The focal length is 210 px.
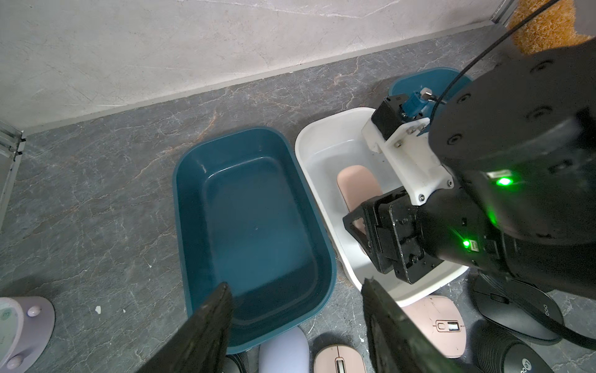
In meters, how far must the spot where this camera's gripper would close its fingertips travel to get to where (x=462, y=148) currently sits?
0.095

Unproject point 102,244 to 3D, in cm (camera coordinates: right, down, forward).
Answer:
(-28.6, 9.1, 30.5)

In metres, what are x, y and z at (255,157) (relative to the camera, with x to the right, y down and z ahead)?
(-0.072, -0.033, 0.355)

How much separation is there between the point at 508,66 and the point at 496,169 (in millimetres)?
48

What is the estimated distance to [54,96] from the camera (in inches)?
15.09

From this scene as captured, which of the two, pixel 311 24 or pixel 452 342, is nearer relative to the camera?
pixel 452 342

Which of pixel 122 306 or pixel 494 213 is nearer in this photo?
pixel 494 213

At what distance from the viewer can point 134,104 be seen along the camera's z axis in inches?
16.54

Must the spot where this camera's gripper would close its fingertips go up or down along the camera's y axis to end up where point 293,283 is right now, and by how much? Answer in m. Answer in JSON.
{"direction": "down", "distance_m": 0.081}

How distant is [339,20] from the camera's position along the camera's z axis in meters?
0.451

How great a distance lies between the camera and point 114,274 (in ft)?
0.948

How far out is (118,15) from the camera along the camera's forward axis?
0.328 m

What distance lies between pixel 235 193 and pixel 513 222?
1.014ft

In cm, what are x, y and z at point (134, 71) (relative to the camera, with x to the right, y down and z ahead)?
(-31.0, -18.8, 39.5)

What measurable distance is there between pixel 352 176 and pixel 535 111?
0.632ft

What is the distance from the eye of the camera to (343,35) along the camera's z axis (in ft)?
1.579

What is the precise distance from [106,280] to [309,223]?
0.942ft

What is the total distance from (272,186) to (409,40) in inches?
19.21

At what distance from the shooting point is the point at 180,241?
0.241 meters

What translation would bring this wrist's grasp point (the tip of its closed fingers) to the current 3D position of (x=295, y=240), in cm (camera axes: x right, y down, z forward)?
(-0.4, 3.4, 20.7)

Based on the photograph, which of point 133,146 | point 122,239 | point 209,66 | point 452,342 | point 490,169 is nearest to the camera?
point 490,169

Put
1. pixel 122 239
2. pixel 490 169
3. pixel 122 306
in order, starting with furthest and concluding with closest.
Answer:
pixel 122 239, pixel 122 306, pixel 490 169

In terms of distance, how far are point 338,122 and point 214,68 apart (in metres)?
0.295

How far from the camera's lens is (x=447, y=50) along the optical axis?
50.0 centimetres

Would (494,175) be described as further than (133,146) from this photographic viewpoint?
No

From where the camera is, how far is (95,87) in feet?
1.294

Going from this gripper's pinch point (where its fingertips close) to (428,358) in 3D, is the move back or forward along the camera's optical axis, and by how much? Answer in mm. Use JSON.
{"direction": "back", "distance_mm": 40}
